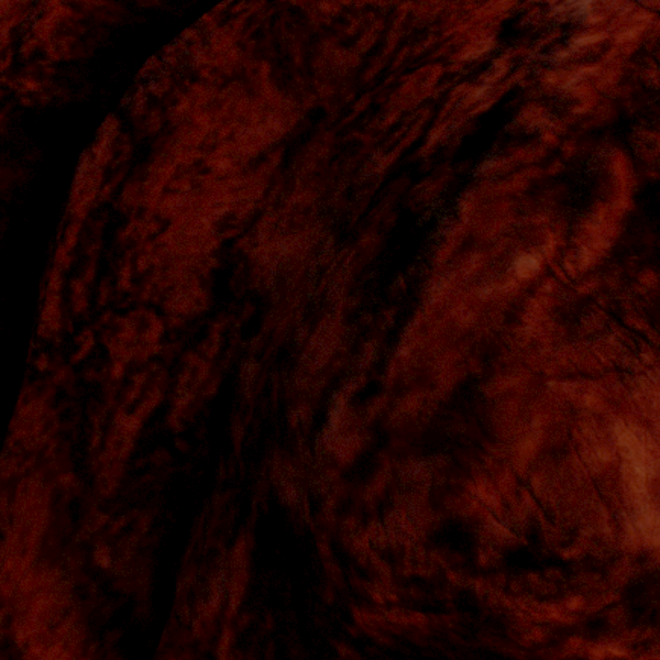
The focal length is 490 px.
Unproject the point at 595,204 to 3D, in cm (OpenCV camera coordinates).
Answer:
(75, -36, 130)

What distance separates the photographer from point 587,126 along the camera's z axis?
1384mm

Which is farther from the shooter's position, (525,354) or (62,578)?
(62,578)

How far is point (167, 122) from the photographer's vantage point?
6.69 ft

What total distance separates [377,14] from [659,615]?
2274 mm

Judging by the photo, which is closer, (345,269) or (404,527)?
(404,527)

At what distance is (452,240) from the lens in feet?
4.39

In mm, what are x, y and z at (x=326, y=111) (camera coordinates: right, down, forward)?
(-11, -930, 1956)

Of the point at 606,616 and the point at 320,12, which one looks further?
the point at 320,12

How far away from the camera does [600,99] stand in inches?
55.8

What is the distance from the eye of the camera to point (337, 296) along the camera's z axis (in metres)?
1.53

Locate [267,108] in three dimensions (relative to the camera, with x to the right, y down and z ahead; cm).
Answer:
(-26, -95, 197)

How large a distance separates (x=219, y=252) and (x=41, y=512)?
127 centimetres

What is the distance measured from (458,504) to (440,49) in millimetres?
1710

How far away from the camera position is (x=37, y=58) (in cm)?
227

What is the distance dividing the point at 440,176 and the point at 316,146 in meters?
0.64

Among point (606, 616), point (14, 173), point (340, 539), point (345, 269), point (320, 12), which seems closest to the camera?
point (606, 616)

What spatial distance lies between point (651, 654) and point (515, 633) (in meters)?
0.32

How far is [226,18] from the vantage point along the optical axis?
204 centimetres

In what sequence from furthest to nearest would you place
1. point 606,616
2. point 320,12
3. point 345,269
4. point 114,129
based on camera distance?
1. point 114,129
2. point 320,12
3. point 345,269
4. point 606,616

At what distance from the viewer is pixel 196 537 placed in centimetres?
189

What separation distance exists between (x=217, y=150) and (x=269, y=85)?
0.36 m

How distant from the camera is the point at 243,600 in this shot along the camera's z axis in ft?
5.50
